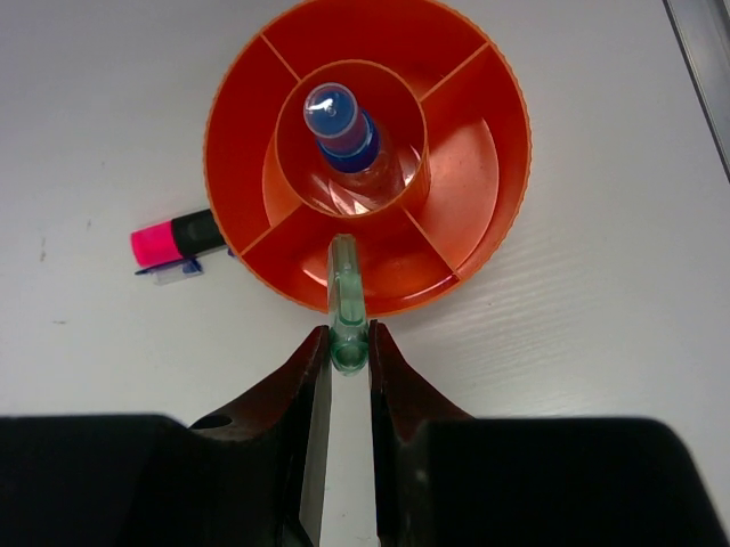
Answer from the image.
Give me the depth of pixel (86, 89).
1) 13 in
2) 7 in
1
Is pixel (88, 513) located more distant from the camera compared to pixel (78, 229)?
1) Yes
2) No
2
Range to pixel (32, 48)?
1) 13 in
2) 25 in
1
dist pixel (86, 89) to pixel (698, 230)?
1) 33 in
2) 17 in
2
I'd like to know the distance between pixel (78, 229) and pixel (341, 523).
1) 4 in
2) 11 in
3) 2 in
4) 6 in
2
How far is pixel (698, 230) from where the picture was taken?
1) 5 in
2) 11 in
2
